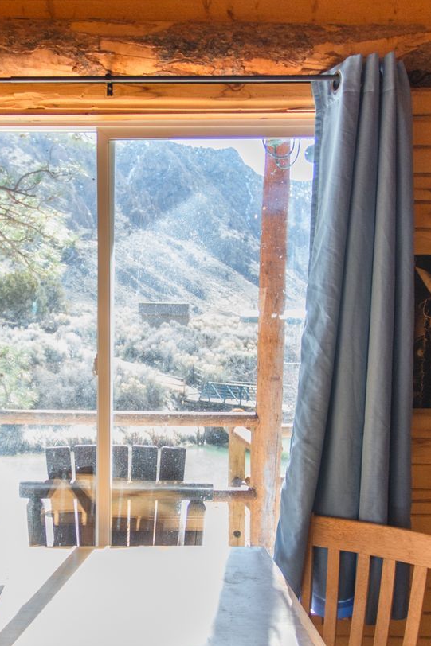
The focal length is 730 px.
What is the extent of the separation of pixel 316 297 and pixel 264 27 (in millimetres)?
876

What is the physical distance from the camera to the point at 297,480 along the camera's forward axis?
2.34m

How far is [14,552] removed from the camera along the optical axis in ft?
7.23

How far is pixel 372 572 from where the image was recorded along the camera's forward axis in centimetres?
238

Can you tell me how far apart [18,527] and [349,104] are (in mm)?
1812

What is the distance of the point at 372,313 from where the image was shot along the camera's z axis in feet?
7.73

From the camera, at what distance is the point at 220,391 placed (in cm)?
265

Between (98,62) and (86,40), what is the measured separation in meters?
0.07

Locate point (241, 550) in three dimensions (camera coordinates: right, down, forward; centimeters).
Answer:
(8, 73, 230)

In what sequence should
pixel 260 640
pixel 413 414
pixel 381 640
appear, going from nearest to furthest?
pixel 260 640
pixel 381 640
pixel 413 414

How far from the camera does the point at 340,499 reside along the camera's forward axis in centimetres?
235

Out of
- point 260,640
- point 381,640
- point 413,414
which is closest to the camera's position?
point 260,640

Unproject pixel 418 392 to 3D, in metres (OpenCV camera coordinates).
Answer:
(0.66, 0.25, 2.53)

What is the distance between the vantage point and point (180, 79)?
7.94 ft

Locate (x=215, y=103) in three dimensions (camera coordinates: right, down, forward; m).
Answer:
(-0.02, -0.71, 2.51)

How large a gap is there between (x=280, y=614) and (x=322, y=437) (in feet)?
2.22

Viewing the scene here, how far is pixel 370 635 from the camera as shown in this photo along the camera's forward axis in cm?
252

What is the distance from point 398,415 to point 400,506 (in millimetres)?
292

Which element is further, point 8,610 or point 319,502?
point 319,502

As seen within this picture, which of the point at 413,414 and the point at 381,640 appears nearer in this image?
the point at 381,640

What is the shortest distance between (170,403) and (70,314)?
1.59ft

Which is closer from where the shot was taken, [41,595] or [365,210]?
[41,595]

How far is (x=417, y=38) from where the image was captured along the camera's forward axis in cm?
250
